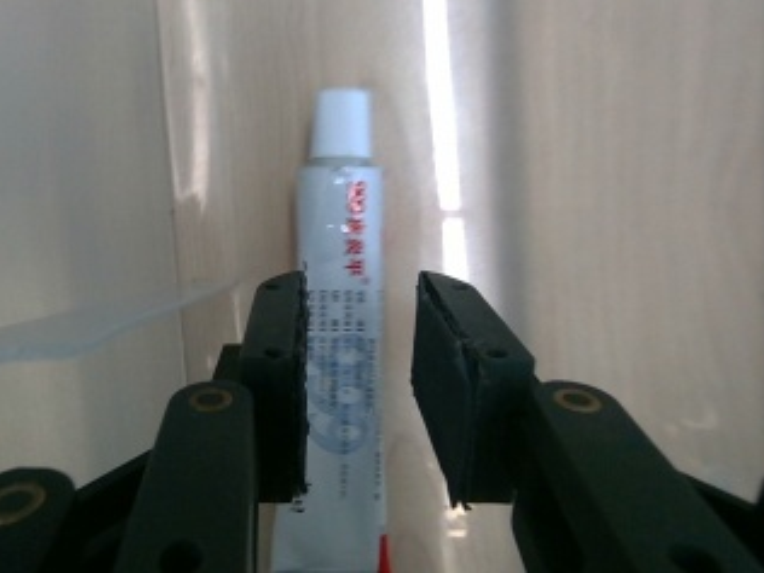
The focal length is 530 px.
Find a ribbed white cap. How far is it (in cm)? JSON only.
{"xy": [344, 102], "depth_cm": 9.7}
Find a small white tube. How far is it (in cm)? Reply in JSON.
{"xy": [330, 530], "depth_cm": 9.5}
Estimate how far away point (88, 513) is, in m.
0.063
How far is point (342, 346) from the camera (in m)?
0.096
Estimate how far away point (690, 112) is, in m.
0.135
